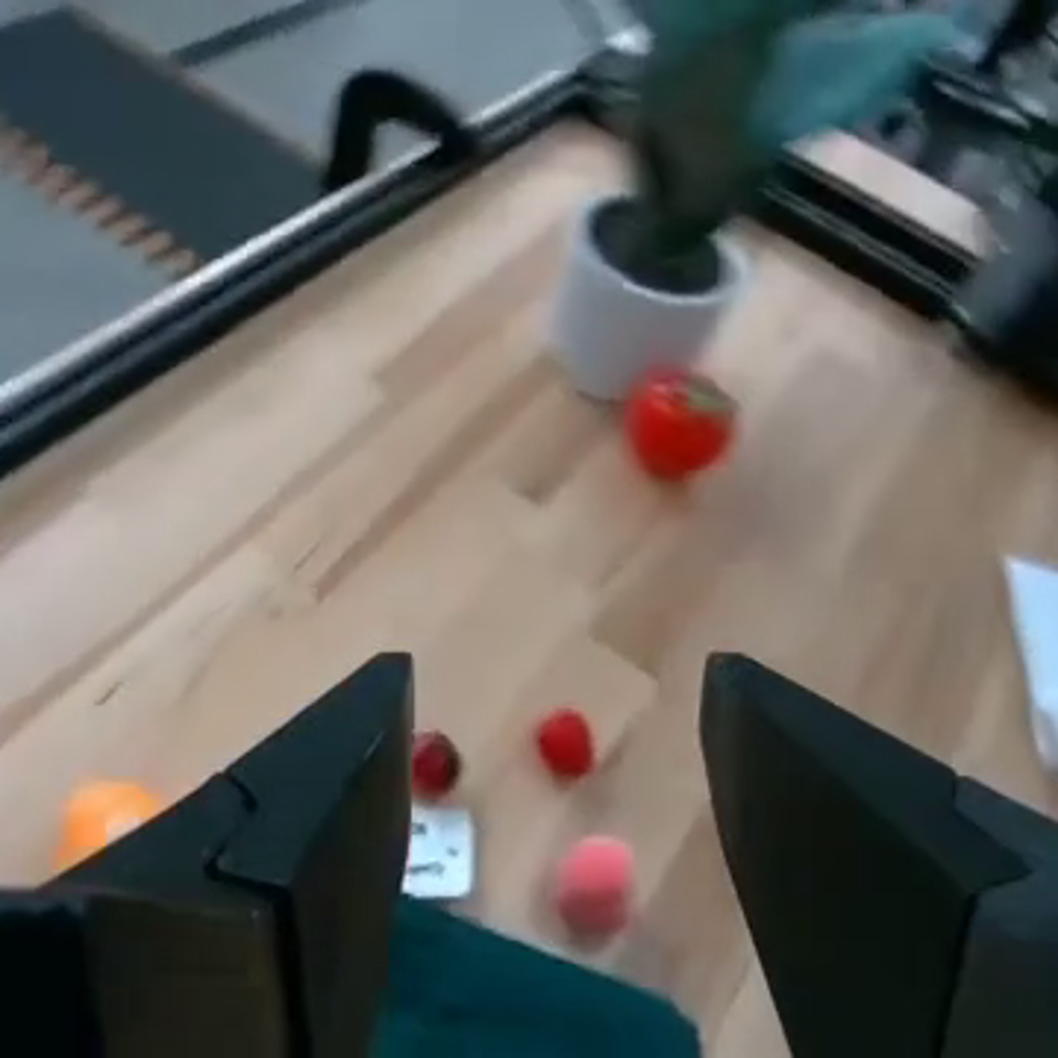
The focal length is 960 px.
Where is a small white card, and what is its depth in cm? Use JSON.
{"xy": [439, 865], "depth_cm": 35.1}
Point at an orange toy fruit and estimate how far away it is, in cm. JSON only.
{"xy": [113, 806], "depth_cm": 31.3}
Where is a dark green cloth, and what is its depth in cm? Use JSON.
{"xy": [486, 1000], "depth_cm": 31.8}
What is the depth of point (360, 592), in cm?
41.8
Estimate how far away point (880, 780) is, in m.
0.074
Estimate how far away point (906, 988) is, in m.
0.066
